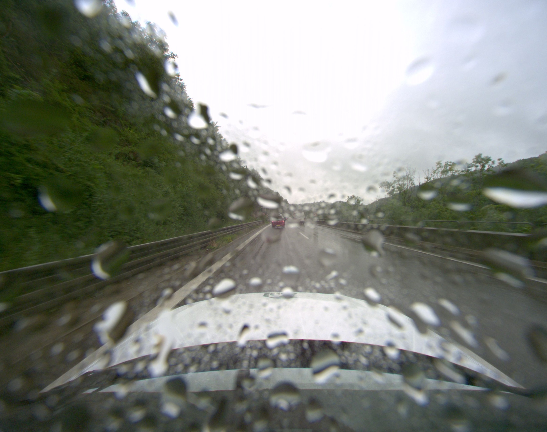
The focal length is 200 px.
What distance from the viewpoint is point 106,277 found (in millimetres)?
3852

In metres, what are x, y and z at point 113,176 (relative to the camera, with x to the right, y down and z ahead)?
(-6.14, -1.43, 7.68)

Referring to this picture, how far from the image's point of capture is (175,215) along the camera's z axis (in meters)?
9.81

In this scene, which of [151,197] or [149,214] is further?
[151,197]

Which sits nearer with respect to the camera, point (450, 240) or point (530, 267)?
point (530, 267)

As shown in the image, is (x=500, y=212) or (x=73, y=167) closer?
(x=73, y=167)

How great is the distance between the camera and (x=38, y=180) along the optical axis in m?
4.98

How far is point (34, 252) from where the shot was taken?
443 centimetres

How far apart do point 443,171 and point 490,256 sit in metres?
20.0

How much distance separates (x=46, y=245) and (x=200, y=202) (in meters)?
9.55

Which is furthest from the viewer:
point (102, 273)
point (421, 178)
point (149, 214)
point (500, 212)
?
point (421, 178)

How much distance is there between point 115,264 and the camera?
4264 millimetres

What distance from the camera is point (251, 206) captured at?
141ft

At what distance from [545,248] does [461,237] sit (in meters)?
2.73

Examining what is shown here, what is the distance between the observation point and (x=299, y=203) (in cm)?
4841

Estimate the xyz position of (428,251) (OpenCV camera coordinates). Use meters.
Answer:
(6.32, 1.51, 8.58)

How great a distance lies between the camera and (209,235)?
9.69m

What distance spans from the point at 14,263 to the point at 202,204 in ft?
34.8

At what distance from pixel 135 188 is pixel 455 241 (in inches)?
539

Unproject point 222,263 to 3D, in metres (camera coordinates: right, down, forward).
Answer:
(-1.81, 1.59, 6.75)

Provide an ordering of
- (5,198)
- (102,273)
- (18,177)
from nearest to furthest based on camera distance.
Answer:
(102,273)
(18,177)
(5,198)

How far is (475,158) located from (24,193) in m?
31.3

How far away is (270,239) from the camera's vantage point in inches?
1836
